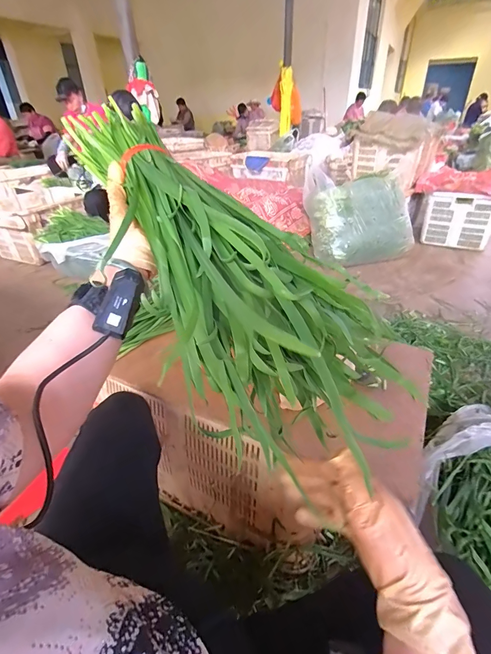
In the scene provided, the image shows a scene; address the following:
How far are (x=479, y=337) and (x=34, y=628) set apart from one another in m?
1.764

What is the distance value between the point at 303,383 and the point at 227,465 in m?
0.420

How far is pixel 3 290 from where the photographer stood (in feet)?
6.771

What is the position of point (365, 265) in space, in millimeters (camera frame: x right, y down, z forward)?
(786, -400, 2208)

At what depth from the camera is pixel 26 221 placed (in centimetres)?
206.2

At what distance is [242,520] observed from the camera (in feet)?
2.515

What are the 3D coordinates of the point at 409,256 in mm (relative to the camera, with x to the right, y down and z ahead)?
(1209, -519, 2491)

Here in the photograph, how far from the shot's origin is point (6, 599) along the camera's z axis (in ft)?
0.630

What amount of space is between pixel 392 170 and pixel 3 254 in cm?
272.5

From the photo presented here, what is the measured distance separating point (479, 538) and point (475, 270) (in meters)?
1.987

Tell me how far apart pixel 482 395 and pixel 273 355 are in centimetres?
124.3

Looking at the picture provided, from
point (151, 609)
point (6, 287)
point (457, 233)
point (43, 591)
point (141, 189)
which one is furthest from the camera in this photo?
point (457, 233)

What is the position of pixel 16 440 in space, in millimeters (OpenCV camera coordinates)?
(-184, 92, 272)

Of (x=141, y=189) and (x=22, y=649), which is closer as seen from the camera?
(x=22, y=649)

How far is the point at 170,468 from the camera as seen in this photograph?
82.6 cm

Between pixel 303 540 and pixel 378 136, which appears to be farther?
pixel 378 136

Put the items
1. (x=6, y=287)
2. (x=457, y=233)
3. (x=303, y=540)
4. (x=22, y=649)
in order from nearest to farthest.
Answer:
(x=22, y=649) → (x=303, y=540) → (x=6, y=287) → (x=457, y=233)

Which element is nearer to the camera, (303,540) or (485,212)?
(303,540)

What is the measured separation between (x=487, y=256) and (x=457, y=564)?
2451 mm

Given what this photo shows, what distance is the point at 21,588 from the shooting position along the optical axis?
202 millimetres

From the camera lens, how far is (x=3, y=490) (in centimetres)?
26.3

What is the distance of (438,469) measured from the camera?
0.724m

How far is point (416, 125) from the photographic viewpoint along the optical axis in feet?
6.961
